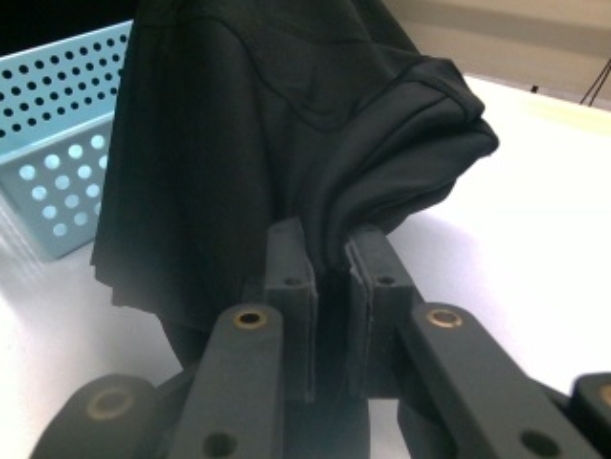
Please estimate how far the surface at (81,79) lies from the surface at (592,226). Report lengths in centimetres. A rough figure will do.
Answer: 46 cm.
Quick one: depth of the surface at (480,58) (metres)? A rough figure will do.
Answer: 1.40 m.
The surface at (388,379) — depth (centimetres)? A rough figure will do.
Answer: 8 cm.
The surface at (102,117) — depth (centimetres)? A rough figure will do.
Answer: 26 cm.
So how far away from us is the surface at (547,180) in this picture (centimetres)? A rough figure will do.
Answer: 32 cm.
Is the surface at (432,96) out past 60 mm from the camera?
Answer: Yes.
